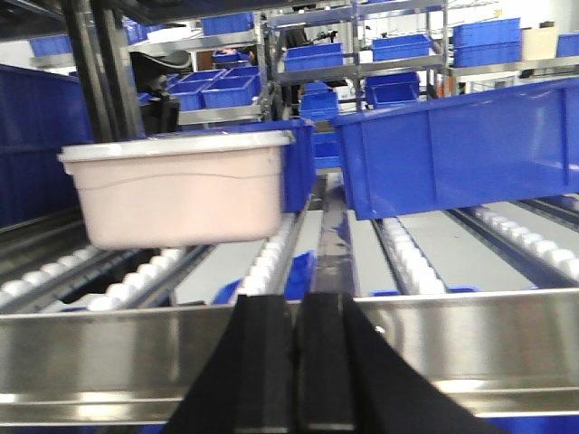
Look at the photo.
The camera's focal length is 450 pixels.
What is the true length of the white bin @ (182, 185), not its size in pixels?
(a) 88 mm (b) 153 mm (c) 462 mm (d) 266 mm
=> (d) 266 mm
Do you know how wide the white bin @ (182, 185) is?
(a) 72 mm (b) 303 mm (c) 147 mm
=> (c) 147 mm
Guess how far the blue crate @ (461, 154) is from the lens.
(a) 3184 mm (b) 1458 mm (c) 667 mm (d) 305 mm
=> (c) 667 mm
